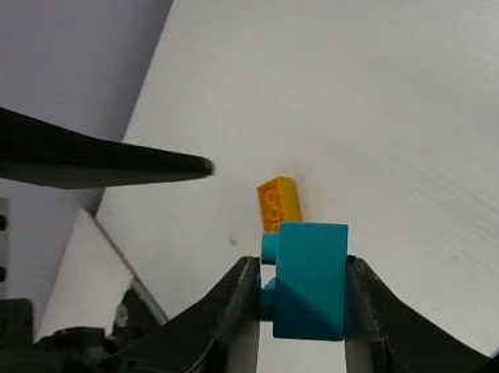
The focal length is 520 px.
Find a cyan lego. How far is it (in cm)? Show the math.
Position in the image: (303, 299)
Edges: (300, 337), (305, 221)
Size in the image = √((305 − 300)² + (337 − 221)²) = 116 px
Physical size ≈ 3.0 cm
Depth = focal length × physical size / size in the image = 520 × 3.0 / 116 = 13.4 cm
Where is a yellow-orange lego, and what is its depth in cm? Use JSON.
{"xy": [277, 194], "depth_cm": 48.2}
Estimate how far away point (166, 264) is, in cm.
62.5
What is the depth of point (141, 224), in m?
0.671
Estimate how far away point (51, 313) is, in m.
0.823
